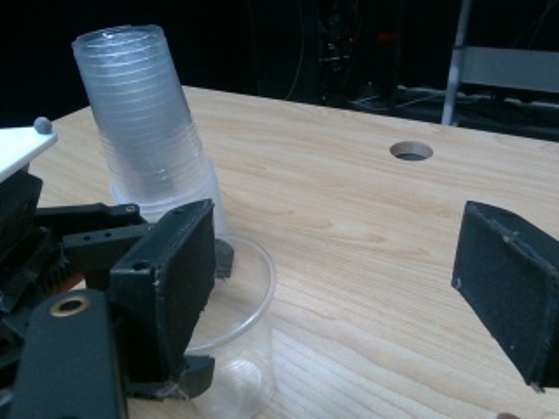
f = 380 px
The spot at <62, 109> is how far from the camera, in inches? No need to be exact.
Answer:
47 inches
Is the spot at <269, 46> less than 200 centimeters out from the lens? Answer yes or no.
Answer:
yes
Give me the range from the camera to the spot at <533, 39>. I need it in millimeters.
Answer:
1544 millimeters
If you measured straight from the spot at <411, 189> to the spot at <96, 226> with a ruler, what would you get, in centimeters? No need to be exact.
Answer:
29 centimeters
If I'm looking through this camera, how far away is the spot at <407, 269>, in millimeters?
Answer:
296 millimeters
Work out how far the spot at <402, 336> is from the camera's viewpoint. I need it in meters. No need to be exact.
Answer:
0.25 meters
